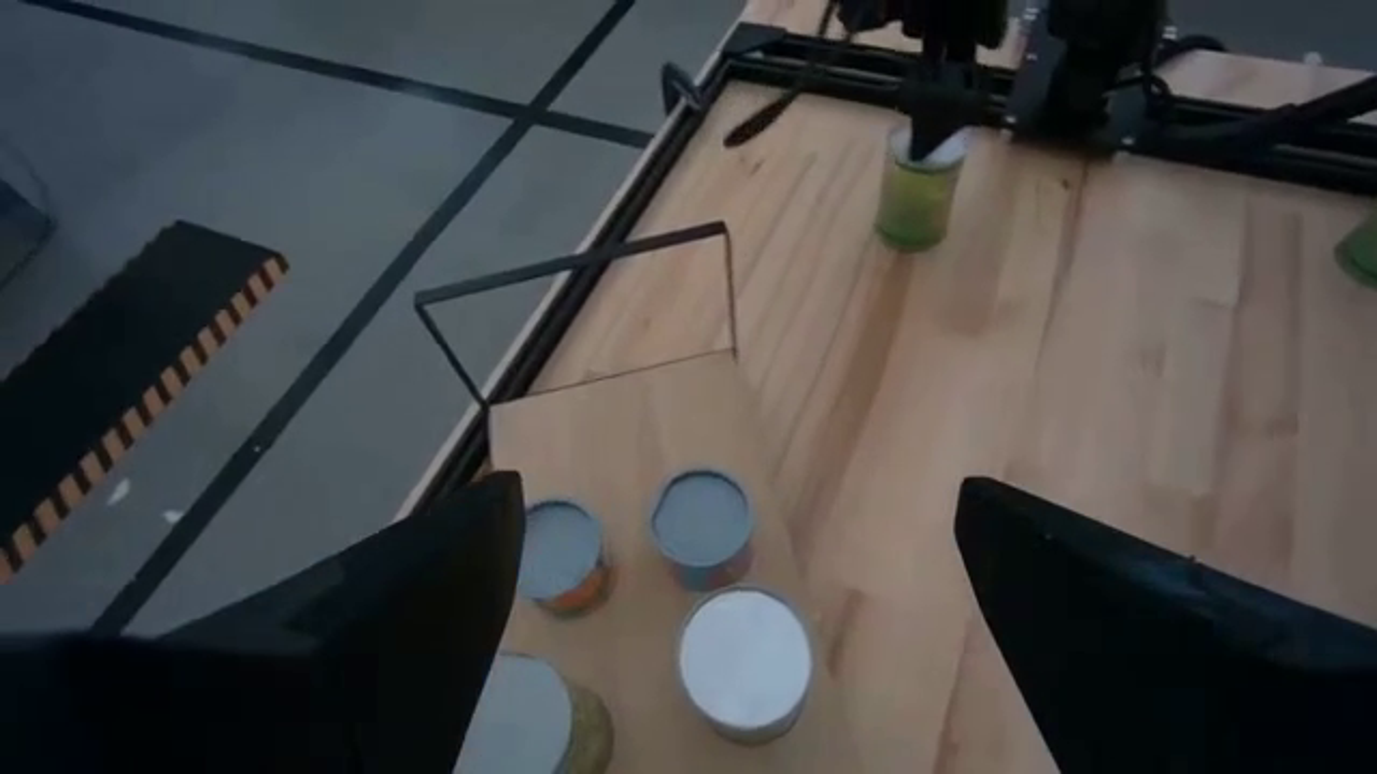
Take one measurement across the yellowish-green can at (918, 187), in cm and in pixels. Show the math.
Actual size ~ 6.2 cm
Edges: (882, 181), (954, 193)
Apparent size = sqrt((954 - 882)**2 + (193 - 181)**2) = 73 px
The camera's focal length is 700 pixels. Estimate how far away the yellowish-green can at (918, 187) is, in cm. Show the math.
Depth = focal length * actual size / apparent size = 700 * 6.2 / 73 = 59.5 cm
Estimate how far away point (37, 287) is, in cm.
200.6
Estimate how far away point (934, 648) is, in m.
0.46
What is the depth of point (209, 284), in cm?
193.5
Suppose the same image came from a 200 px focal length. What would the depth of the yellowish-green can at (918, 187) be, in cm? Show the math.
Depth = focal length * actual size / apparent size = 200 * 6.2 / 73 = 17.0 cm
